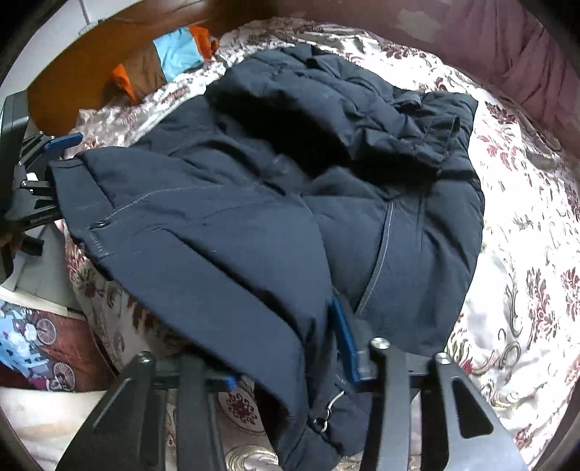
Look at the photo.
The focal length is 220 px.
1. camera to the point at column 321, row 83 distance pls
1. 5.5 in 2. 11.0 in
2.
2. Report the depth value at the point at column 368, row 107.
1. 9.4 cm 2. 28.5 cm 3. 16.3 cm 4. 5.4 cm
2.
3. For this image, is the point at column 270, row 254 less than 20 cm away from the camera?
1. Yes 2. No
1.
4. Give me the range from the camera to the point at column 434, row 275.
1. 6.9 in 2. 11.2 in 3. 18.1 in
1.
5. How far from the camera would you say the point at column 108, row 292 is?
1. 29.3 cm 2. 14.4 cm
1.
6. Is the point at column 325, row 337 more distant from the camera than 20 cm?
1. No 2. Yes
1.
